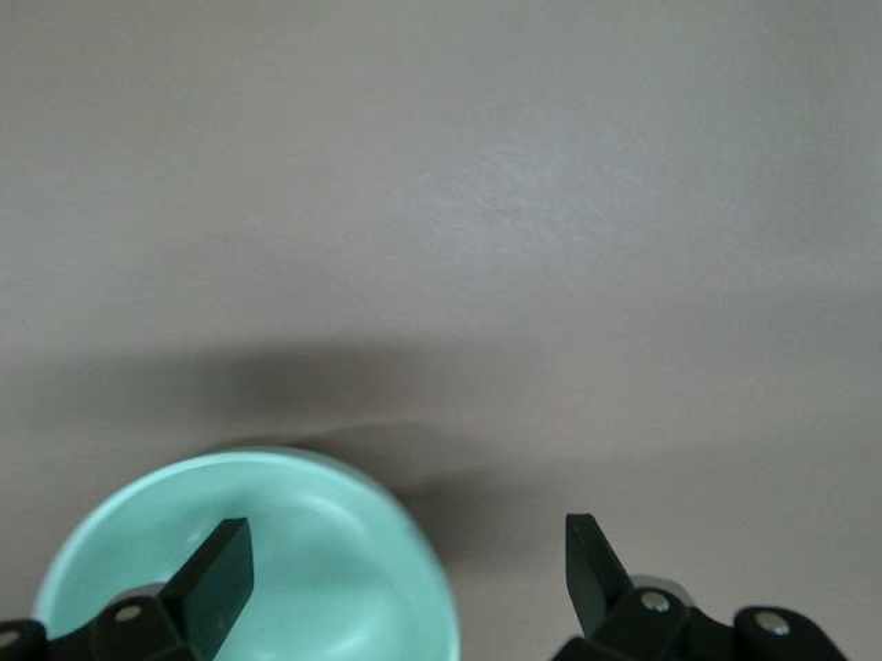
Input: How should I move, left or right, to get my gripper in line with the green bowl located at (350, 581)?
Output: The green bowl located at (350, 581)? left.
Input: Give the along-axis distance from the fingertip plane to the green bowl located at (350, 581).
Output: About 0.034 m.
